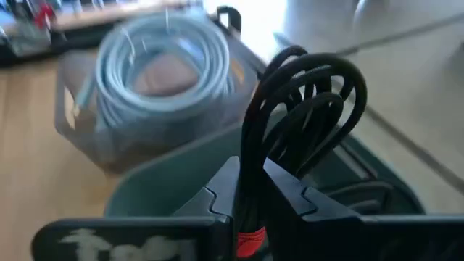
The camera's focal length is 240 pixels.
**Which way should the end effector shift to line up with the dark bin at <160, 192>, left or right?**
left

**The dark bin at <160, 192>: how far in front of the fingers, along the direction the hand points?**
8.4 cm

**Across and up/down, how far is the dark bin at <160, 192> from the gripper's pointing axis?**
left by 7.4 cm / down by 7.3 cm

